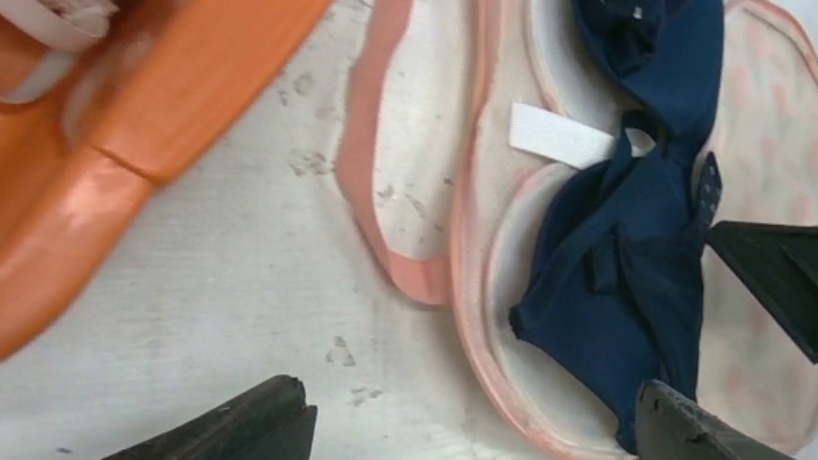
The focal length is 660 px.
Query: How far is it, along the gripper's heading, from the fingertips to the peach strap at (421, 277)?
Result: Approximately 12 centimeters.
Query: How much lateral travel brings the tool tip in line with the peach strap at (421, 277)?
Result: Just about 3 centimeters left.
